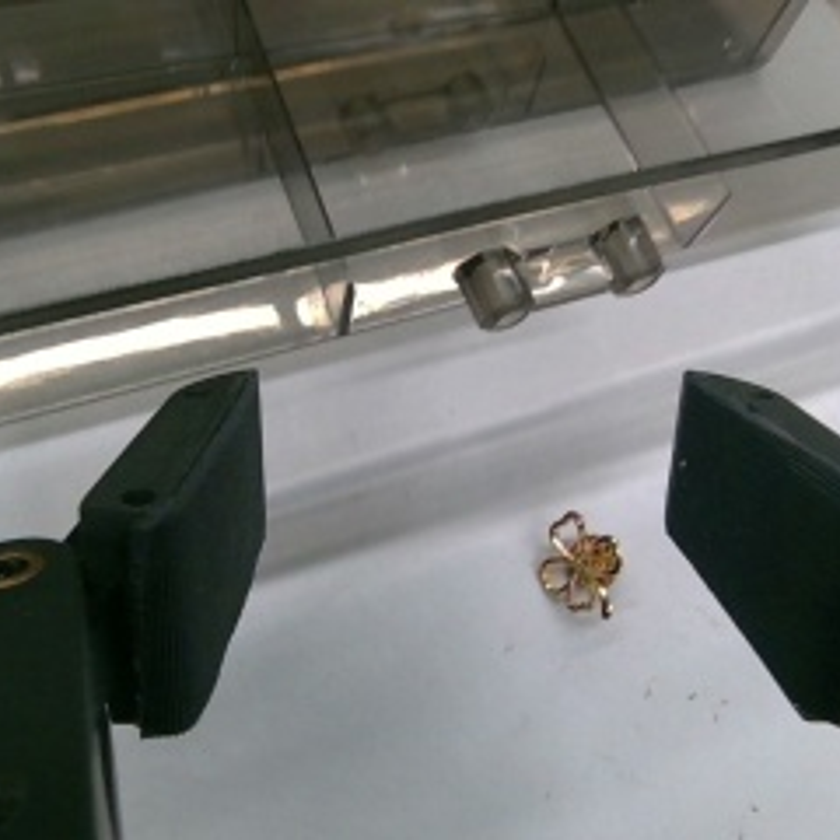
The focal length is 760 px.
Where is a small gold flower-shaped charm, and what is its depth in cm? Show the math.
Pixel: (579, 568)
Edges: (551, 556), (616, 571)
Span in pixels = sqrt((616 - 551)**2 + (571 - 556)**2) = 67 px
True span ~ 1.3 cm
Distance = focal length * true span / span in pixels = 760 * 1.3 / 67 = 14.7 cm
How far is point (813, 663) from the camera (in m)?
0.08
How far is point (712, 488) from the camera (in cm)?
9.7
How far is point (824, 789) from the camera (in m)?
0.15
